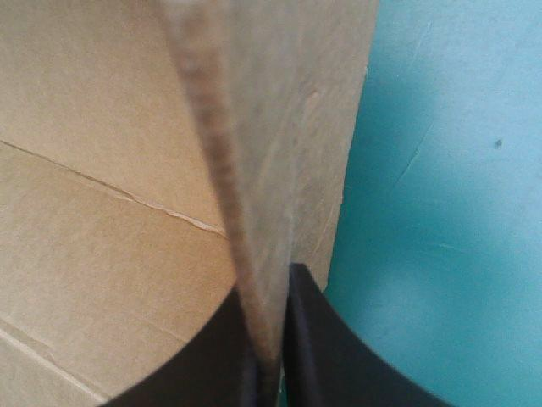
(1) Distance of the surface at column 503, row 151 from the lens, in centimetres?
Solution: approx. 19.6 centimetres
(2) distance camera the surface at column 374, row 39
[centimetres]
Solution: approx. 22.0 centimetres
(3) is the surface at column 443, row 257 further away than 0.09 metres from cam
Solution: yep
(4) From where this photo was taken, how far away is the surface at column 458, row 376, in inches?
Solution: approx. 8.1 inches
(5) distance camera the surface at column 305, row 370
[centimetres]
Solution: approx. 7.0 centimetres
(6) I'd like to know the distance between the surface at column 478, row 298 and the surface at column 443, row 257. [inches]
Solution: approx. 1.0 inches
